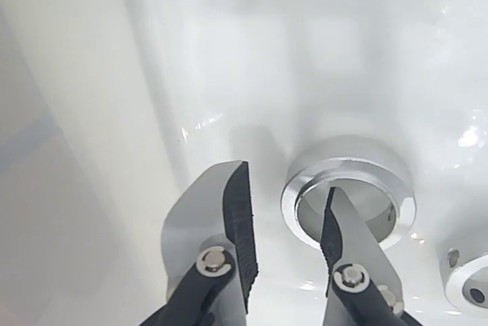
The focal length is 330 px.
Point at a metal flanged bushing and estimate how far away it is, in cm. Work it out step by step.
Location: (372, 175)
Edges: (283, 191), (413, 192)
Span in pixels = sqrt((413 - 283)^2 + (192 - 191)^2) = 130 px
True span: about 4.7 cm
Depth = focal length * true span / span in pixels = 330 * 4.7 / 130 = 11.9 cm
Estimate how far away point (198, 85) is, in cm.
11.4
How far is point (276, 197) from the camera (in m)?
0.14
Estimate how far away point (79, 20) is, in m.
0.11
